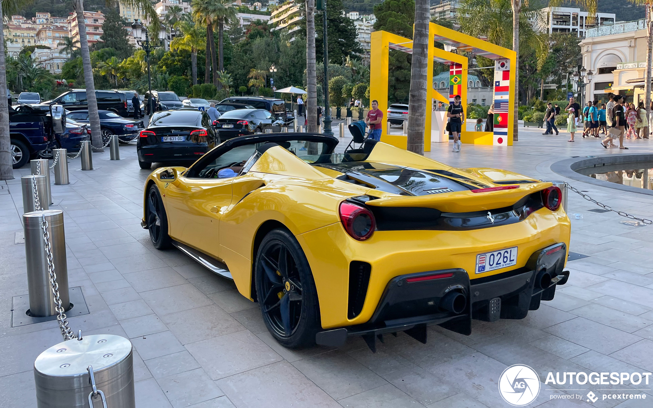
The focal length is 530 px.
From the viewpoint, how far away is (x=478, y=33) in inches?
1097

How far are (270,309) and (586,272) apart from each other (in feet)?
10.8

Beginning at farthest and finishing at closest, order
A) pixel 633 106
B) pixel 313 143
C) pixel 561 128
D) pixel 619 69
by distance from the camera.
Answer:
1. pixel 619 69
2. pixel 561 128
3. pixel 633 106
4. pixel 313 143

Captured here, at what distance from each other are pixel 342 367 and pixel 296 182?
1.24 m

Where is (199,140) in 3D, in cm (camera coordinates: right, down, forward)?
(-302, -150, 1262)

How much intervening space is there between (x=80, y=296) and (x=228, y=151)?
5.92 ft

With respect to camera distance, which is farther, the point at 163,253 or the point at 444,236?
the point at 163,253

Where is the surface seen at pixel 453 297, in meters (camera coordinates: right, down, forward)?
(0.70, 0.52, 2.94)

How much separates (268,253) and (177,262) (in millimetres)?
2306

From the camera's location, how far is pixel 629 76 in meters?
50.6

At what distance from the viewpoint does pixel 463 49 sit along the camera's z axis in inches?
861

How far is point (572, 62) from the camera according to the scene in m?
79.2

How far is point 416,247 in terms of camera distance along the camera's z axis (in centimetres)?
293

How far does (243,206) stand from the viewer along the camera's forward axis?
12.8ft

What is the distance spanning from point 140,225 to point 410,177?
4.89 meters

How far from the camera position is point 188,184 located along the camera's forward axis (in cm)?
499

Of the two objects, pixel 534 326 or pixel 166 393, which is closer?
pixel 166 393

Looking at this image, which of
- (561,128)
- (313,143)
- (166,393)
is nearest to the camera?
(166,393)

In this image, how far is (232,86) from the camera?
64688 millimetres

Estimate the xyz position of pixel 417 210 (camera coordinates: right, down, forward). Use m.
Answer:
(0.51, 0.04, 3.00)

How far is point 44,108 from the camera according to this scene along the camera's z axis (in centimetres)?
2170

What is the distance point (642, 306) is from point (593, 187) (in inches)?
266

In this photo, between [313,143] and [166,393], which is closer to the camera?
[166,393]
